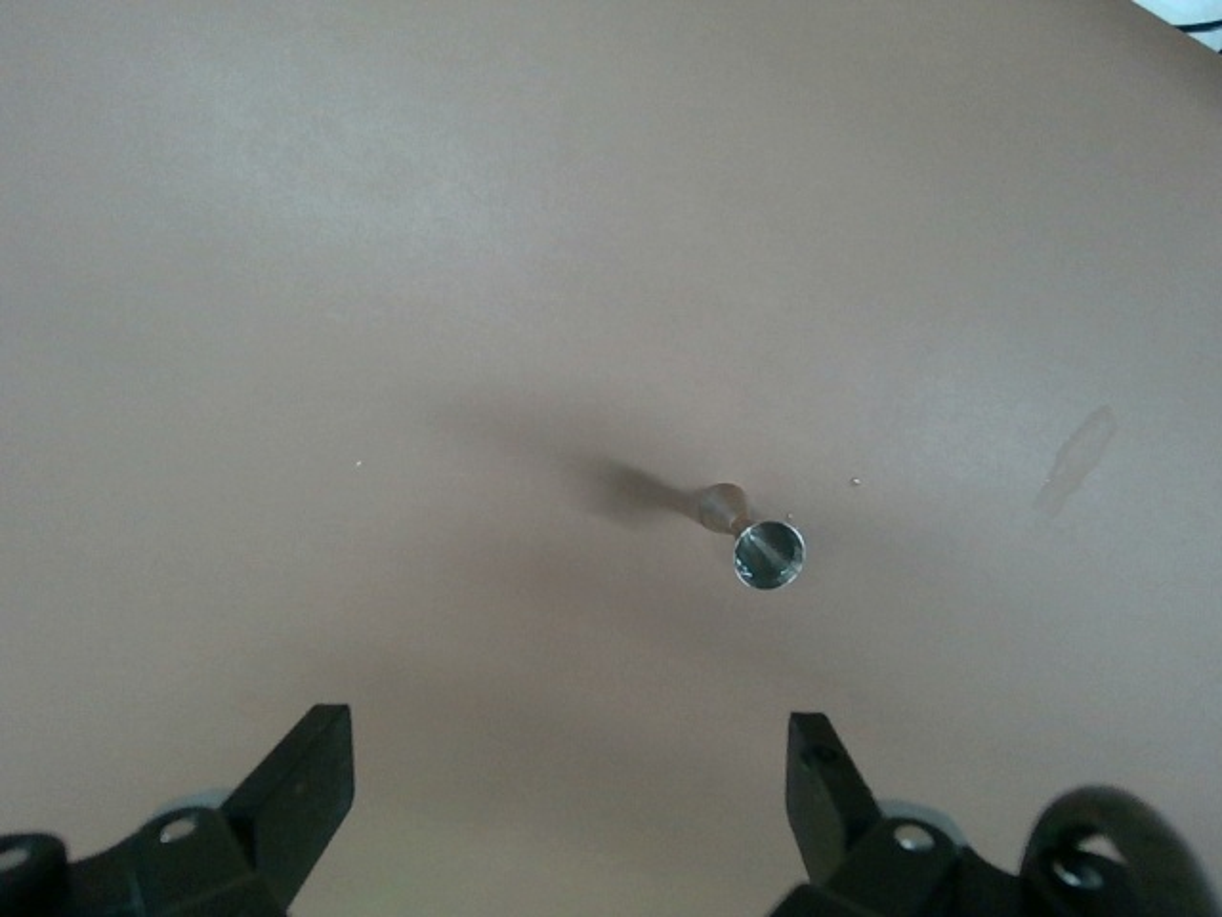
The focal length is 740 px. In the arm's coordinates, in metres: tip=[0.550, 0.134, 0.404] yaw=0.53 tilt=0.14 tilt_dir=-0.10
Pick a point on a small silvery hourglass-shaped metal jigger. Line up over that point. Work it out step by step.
Small silvery hourglass-shaped metal jigger: at (770, 549)
Going straight down, the gripper lands at: (541, 457)
Offset right in the image ≈ 0.149 m
Offset up in the image ≈ -0.051 m
Image right, in the arm's axes = (cos(yaw), sin(yaw)) = (cos(0.53), sin(0.53)) = (0.863, 0.506)
Image up, in the arm's axes = (-sin(yaw), cos(yaw)) = (-0.506, 0.863)
Move = offset right × image right + offset up × image up = 0.149 × (0.863, 0.506) + (-0.051) × (-0.506, 0.863) = (0.154, 0.031) m
Goal = tip + move = (0.550, 0.134) + (0.154, 0.031) = (0.704, 0.165) m
Distance to move = √(0.154² + 0.031²) = 0.157 m
Lined up before moving (within 0.02 m)? 0.157 ≥ 0.02, so no
